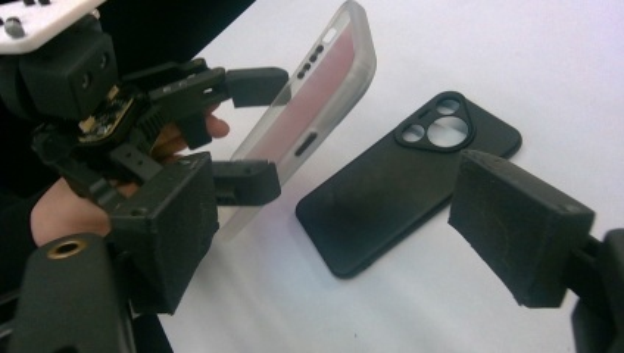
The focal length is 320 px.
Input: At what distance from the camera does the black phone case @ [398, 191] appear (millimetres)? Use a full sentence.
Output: In this image, the depth of the black phone case @ [398, 191] is roughly 232 millimetres.
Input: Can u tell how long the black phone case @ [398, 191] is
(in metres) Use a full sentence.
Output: The maximum extent of the black phone case @ [398, 191] is roughly 0.160 metres.
